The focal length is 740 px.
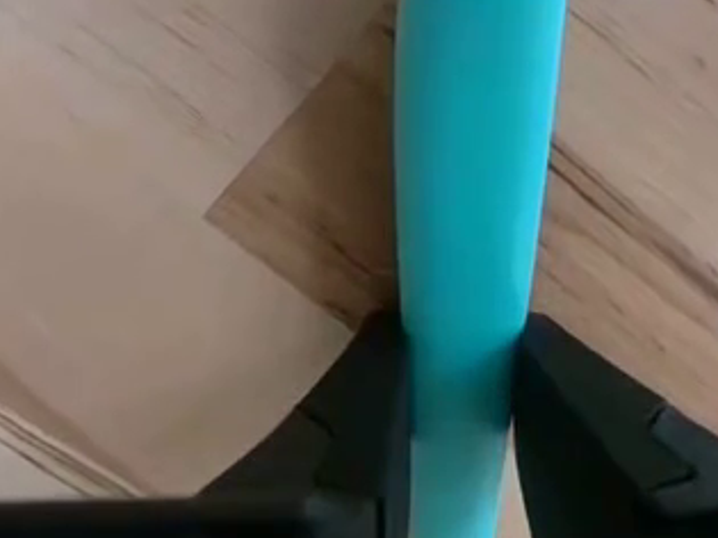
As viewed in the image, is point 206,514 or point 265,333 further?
point 265,333

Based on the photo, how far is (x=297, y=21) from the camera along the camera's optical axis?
0.082 meters

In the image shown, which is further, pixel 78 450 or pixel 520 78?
pixel 78 450

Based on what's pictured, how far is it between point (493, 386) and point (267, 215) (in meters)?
0.036

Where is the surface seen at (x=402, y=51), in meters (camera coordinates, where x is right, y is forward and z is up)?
(0.005, 0.078, 0.024)

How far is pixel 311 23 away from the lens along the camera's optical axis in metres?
0.082

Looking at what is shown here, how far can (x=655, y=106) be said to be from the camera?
8.8 centimetres

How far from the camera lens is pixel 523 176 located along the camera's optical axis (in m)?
0.082

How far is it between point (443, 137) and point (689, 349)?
0.052 m

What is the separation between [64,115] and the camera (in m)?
0.086

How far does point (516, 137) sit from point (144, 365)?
0.188ft

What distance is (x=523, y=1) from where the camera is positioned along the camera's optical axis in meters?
0.071

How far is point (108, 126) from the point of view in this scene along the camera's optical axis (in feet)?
0.284

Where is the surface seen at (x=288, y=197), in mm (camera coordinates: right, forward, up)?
(-9, 91, 9)

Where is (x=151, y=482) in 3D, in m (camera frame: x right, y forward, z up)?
(-0.030, 0.110, -0.030)

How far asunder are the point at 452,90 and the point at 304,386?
0.047 m

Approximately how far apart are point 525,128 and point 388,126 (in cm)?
1.7

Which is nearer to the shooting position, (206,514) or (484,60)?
(206,514)

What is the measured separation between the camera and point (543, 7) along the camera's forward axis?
72 mm

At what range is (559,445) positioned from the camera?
7.8 cm

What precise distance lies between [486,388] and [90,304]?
52 mm

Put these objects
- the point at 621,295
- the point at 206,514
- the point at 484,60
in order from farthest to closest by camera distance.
the point at 621,295
the point at 484,60
the point at 206,514

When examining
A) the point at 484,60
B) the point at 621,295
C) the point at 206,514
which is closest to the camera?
the point at 206,514
